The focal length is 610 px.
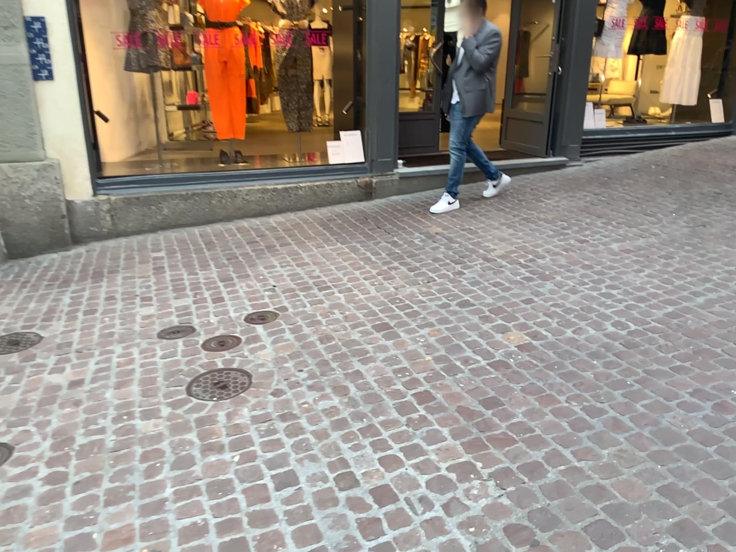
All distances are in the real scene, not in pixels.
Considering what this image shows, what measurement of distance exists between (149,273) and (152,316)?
0.80m

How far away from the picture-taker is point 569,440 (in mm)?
2221

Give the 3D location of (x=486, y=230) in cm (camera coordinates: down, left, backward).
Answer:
(-36, -96, -473)

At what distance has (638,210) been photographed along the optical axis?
4.93 meters

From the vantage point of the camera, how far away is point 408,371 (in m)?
2.78

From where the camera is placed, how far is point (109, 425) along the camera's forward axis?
2.49m

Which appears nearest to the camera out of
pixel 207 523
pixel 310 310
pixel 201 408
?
pixel 207 523

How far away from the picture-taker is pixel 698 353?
274 cm

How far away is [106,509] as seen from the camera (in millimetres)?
2012

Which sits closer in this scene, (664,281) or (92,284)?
(664,281)

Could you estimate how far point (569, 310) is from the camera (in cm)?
328

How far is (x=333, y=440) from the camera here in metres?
2.31

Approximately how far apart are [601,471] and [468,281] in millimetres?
1835

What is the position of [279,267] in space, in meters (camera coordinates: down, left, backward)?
(-0.06, 0.58, -4.25)

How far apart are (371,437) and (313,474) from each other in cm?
29

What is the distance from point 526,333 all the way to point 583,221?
2.04 m

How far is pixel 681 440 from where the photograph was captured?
7.13ft

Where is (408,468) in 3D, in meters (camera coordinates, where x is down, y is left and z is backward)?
(0.67, -0.16, -2.13)

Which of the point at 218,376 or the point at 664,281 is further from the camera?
the point at 664,281

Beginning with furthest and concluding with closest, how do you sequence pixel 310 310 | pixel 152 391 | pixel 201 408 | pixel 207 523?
pixel 310 310
pixel 152 391
pixel 201 408
pixel 207 523

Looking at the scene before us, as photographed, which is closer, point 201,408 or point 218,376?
point 201,408

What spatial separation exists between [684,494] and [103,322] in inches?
118

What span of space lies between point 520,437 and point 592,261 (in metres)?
2.03
